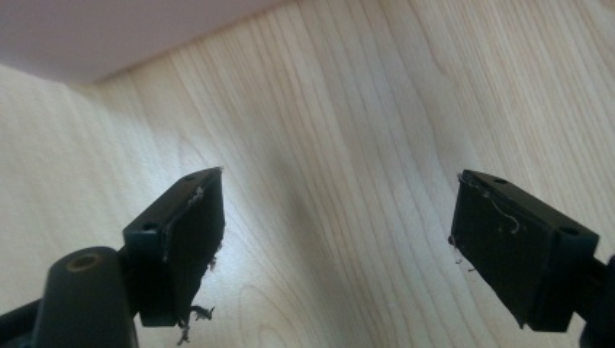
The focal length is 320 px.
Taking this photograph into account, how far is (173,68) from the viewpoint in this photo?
146mm

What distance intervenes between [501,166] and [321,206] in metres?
0.093

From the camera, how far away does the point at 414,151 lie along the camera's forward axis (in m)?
0.154

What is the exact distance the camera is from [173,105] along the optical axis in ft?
0.479

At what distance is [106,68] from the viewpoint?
136 millimetres

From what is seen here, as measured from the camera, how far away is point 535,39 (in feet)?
0.515

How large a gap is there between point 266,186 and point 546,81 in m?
0.150

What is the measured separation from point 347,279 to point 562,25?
0.167 meters

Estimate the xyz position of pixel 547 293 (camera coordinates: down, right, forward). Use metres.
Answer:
(0.025, 0.050, 0.066)

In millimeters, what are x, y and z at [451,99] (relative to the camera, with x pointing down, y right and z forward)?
(-37, 71, 155)

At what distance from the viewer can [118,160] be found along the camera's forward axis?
0.145 m

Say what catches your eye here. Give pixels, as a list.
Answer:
- pink box wall [109, 28]

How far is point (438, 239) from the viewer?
15.7 cm

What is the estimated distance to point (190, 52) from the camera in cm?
14.6

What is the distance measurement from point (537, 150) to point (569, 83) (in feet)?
0.124
